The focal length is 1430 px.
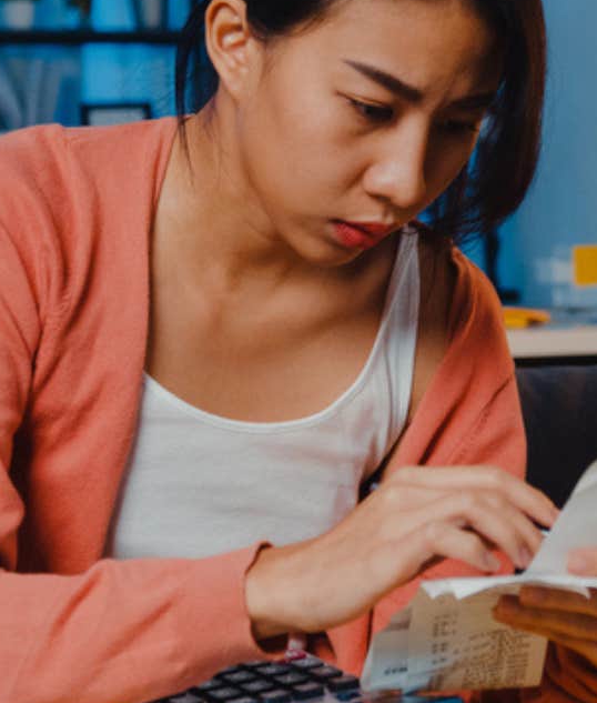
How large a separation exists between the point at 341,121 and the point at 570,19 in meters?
2.72

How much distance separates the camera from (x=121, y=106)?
341 centimetres

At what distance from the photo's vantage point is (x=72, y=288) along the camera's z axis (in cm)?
94

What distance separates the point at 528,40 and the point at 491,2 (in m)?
0.04

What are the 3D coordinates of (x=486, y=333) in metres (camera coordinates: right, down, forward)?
(0.15, -0.01, 1.12)

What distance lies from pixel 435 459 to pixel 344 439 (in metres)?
0.07

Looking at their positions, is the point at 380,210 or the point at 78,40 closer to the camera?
the point at 380,210

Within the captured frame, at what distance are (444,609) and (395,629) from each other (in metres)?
0.03

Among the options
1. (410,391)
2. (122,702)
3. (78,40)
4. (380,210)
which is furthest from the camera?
(78,40)

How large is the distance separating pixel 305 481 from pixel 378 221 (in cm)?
24

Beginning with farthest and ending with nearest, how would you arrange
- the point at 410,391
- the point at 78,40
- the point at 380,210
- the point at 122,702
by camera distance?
the point at 78,40 > the point at 410,391 > the point at 380,210 > the point at 122,702

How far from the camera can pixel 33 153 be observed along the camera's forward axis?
3.19 ft

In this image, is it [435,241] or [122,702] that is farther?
[435,241]

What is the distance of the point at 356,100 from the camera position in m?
0.89

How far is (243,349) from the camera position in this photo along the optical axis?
42.4 inches

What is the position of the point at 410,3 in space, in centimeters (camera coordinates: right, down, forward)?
(7, -22, 88)

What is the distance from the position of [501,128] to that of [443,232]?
0.41ft

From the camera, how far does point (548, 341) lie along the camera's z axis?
6.40 feet

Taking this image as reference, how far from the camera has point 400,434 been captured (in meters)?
1.13

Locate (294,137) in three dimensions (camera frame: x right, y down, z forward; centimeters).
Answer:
(0, -14, 92)

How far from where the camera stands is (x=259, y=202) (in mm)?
1036

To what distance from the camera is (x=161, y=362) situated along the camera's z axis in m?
1.03

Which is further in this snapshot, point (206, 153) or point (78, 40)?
point (78, 40)
